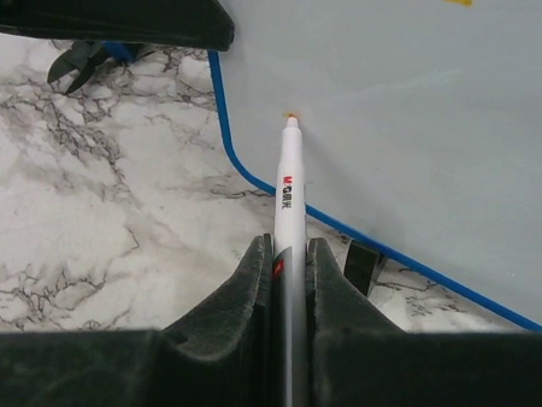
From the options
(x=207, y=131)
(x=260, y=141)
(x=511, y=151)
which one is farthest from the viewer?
(x=207, y=131)

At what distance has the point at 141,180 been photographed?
0.290m

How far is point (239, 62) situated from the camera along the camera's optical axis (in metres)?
0.197

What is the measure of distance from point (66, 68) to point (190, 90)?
0.297 ft

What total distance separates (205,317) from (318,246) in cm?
5.6

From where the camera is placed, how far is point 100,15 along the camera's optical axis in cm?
16.2

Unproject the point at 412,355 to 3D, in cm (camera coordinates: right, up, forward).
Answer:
(1.0, -1.1, 3.2)

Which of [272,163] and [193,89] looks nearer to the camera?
[272,163]

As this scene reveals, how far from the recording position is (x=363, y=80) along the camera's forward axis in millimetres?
157

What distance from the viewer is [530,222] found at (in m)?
0.145

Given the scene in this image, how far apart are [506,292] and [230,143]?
143mm

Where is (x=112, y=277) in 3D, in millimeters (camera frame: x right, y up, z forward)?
(-87, -41, 270)

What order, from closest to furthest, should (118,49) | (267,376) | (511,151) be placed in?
(267,376) < (511,151) < (118,49)

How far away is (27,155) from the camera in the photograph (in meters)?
0.326

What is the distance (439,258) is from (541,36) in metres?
0.101

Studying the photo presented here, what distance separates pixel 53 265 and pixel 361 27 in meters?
0.227

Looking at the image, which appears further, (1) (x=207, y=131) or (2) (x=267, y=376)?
(1) (x=207, y=131)

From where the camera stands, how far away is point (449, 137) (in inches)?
5.79

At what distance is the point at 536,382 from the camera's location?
0.030m

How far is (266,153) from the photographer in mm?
224

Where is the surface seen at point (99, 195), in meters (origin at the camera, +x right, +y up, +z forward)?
(-0.103, 0.005, 0.295)
